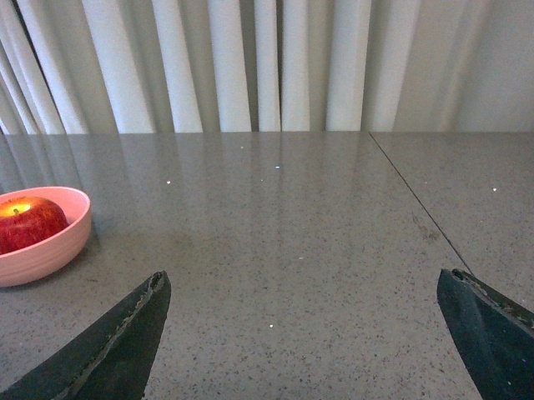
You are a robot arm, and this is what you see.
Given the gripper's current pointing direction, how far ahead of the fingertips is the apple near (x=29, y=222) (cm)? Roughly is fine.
Around 18 centimeters.
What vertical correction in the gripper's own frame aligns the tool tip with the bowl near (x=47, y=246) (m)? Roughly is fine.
0.10 meters down.
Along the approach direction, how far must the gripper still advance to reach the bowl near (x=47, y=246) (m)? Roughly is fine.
Around 0.15 meters.
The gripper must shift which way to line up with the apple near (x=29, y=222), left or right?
Left.
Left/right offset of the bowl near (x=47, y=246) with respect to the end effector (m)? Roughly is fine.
0.20 meters to the left.
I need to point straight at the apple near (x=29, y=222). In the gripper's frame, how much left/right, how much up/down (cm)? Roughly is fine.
23 centimeters to the left, 9 centimeters down.
